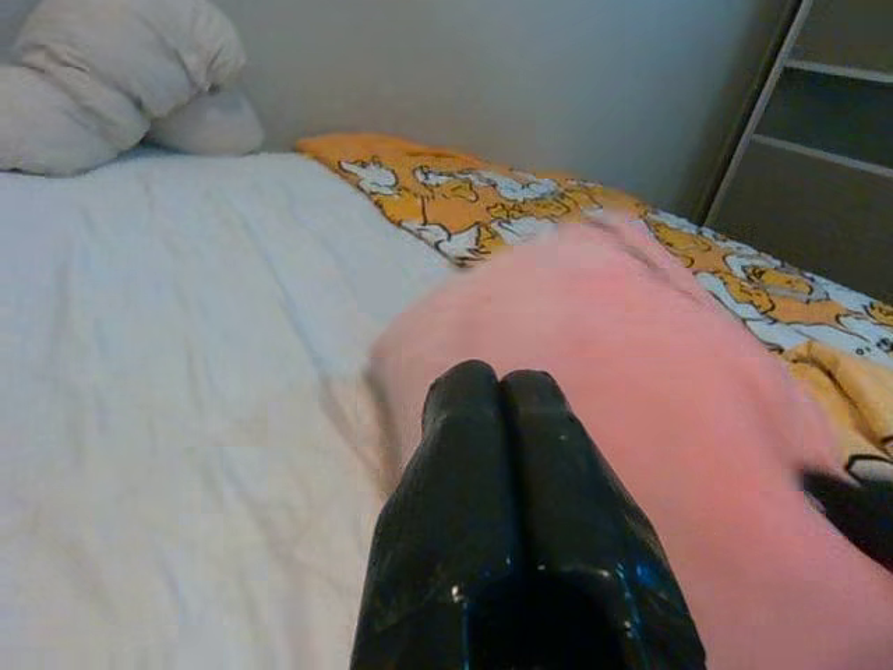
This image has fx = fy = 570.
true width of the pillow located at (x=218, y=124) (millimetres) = 97
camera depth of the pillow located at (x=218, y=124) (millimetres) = 966
